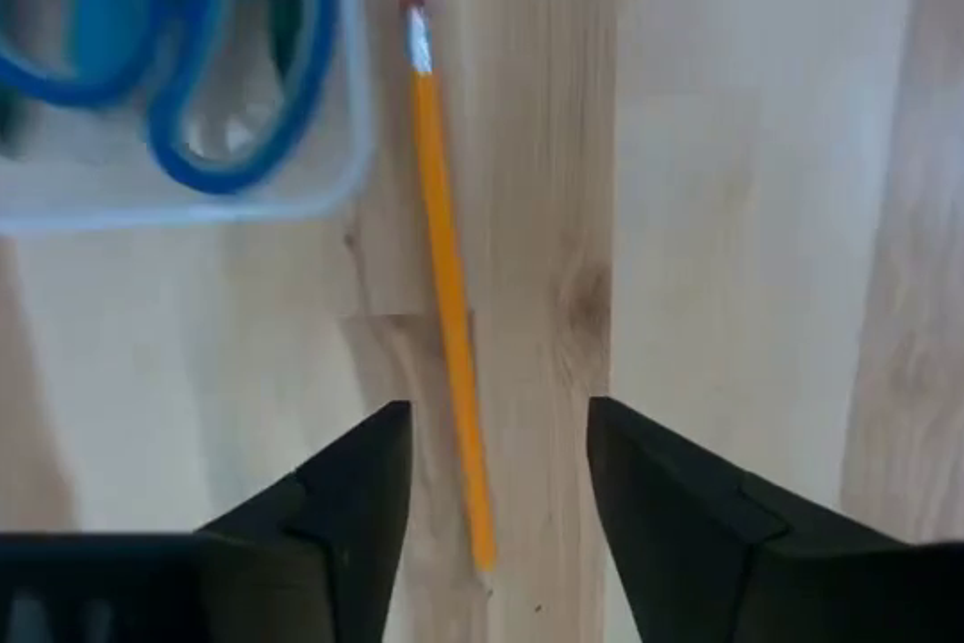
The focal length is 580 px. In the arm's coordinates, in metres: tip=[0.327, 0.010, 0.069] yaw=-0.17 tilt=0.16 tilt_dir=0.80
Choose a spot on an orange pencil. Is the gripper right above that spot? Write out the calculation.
Orange pencil: at (450, 295)
Going straight down, the gripper lands at: (463, 337)
Error right in the picture ≈ -0.003 m
Error up in the picture ≈ 0.014 m
Picture right, in the arm's axes = (cos(yaw), sin(yaw)) = (cos(-0.17), sin(-0.17)) = (0.986, -0.169)
Picture up, in the arm's axes = (-sin(yaw), cos(yaw)) = (0.169, 0.986)
Move = error right × picture right + error up × picture up = -0.003 × (0.986, -0.169) + 0.014 × (0.169, 0.986) = (-0.001, 0.014) m
Goal = tip + move = (0.327, 0.010) + (-0.001, 0.014) = (0.326, 0.024) m
Distance to move = √((-0.001)² + 0.014²) = 0.014 m
Lined up (within 0.02 m)? 0.014 < 0.02, so yes
